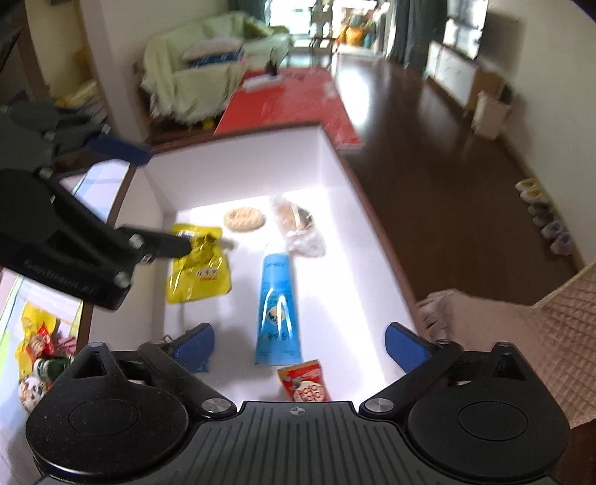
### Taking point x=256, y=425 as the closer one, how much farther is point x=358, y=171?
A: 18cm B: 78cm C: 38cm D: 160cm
D

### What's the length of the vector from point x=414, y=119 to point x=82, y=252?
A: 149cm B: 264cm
B

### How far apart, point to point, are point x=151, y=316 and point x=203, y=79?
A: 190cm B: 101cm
A

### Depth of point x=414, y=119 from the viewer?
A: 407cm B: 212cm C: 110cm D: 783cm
B

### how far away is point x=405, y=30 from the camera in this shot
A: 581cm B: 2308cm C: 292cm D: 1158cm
C

